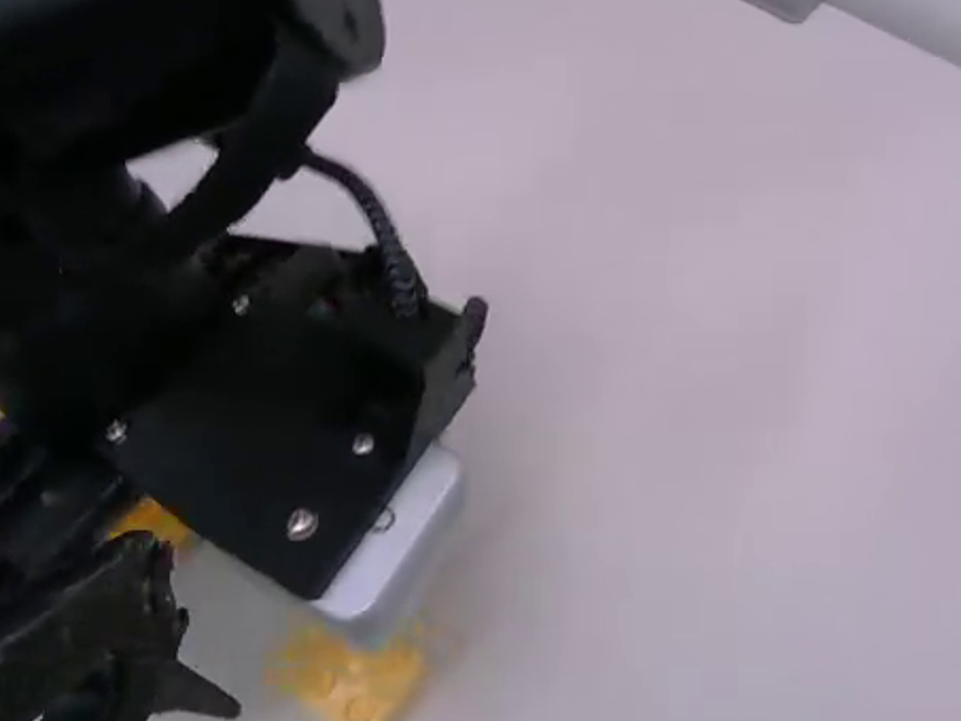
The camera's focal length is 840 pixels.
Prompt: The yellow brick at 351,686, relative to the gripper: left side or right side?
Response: With respect to the fingers, the yellow brick at 351,686 is located on the left.

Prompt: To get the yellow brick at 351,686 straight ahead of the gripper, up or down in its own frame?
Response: For pointing at the yellow brick at 351,686, the required vertical shift in the gripper's frame is down.

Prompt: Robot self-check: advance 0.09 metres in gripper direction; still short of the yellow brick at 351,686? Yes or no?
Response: Yes.

